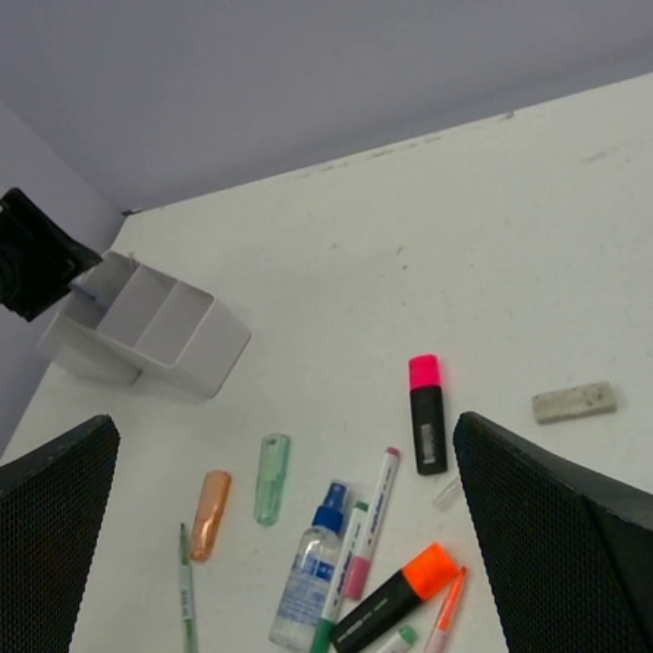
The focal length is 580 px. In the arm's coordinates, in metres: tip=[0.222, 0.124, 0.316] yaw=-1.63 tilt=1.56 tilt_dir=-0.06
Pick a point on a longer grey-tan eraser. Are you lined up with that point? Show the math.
Longer grey-tan eraser: at (590, 399)
Spot straight below the gripper: (552, 643)
Error right in the image ≈ 0.069 m
Error up in the image ≈ 0.148 m
Image right, in the arm's axes = (cos(yaw), sin(yaw)) = (cos(-1.63), sin(-1.63)) = (-0.059, -0.998)
Image up, in the arm's axes = (-sin(yaw), cos(yaw)) = (0.998, -0.059)
Move = error right · image right + error up · image up = 0.069 · (-0.059, -0.998) + 0.148 · (0.998, -0.059) = (0.144, -0.078) m
New position = tip + move = (0.222, 0.124) + (0.144, -0.078) = (0.366, 0.046) m
Distance to move = √(0.144² + (-0.078)²) = 0.164 m
Lined up (within 0.02 m)? 0.164 ≥ 0.02, so no
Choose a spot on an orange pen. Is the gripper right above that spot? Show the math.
Orange pen: at (214, 490)
Spot straight below the gripper: (552, 643)
Error right in the image ≈ -0.263 m
Error up in the image ≈ 0.160 m
Image right, in the arm's axes = (cos(yaw), sin(yaw)) = (cos(-1.63), sin(-1.63)) = (-0.059, -0.998)
Image up, in the arm's axes = (-sin(yaw), cos(yaw)) = (0.998, -0.059)
Move = error right · image right + error up · image up = -0.263 · (-0.059, -0.998) + 0.160 · (0.998, -0.059) = (0.175, 0.253) m
New position = tip + move = (0.222, 0.124) + (0.175, 0.253) = (0.397, 0.377) m
Distance to move = √(0.175² + 0.253²) = 0.308 m
Lined up (within 0.02 m)? 0.308 ≥ 0.02, so no
